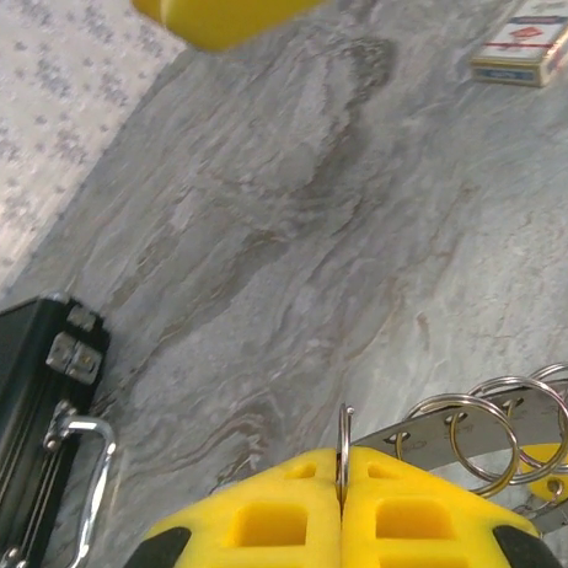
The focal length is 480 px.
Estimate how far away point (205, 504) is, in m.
0.070
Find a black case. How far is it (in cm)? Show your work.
Pixel: (4, 369)
Edge pixels: (20, 305), (20, 556)
Size in pixels = 556 - 305 = 251 px
Physical size ≈ 17.9 cm
Depth = focal length * physical size / size in pixels = 480 * 17.9 / 251 = 34.2 cm
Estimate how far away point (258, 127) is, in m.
0.493
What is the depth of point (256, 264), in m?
0.374
